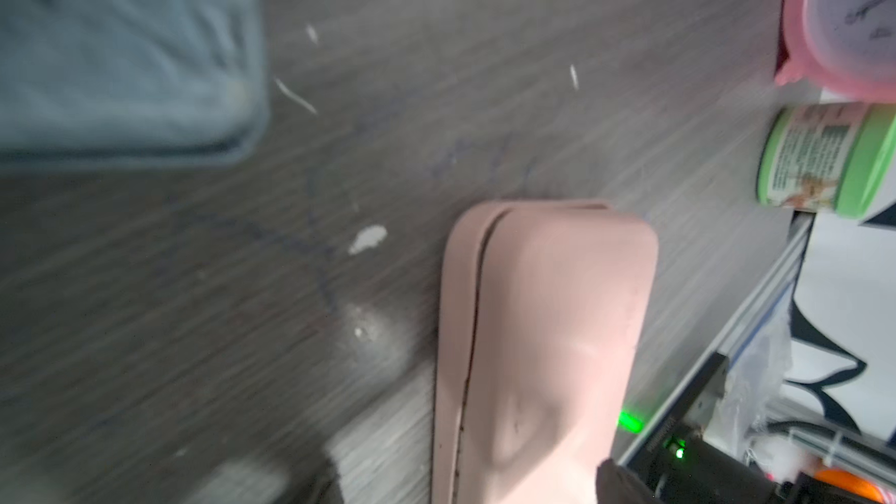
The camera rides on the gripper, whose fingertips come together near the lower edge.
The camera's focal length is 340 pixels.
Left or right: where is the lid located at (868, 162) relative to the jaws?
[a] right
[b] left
a
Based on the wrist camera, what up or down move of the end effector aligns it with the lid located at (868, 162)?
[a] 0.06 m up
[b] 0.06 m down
a
